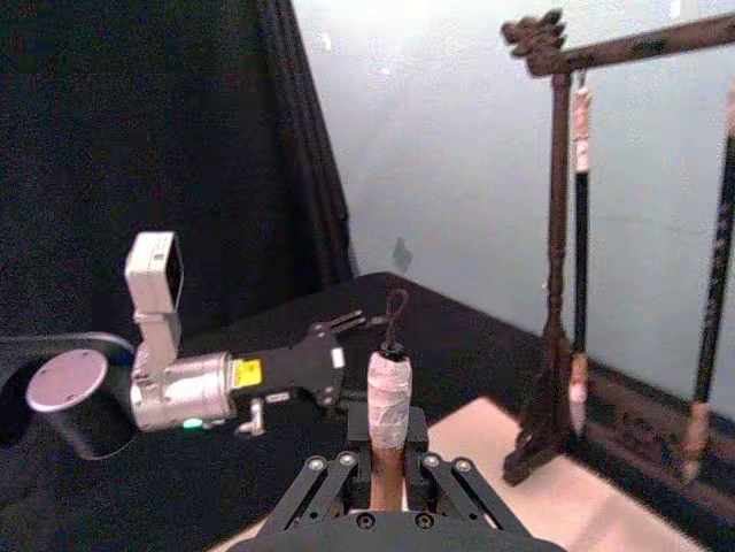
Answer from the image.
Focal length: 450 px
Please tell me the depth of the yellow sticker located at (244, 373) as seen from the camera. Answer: Estimated at 384 mm.
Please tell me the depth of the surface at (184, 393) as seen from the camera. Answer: Estimated at 365 mm.
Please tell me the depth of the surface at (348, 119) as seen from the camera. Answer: Estimated at 860 mm.
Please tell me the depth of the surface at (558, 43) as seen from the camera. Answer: Estimated at 286 mm.
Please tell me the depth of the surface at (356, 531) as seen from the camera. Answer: Estimated at 93 mm.
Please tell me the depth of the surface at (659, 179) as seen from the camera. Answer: Estimated at 413 mm.
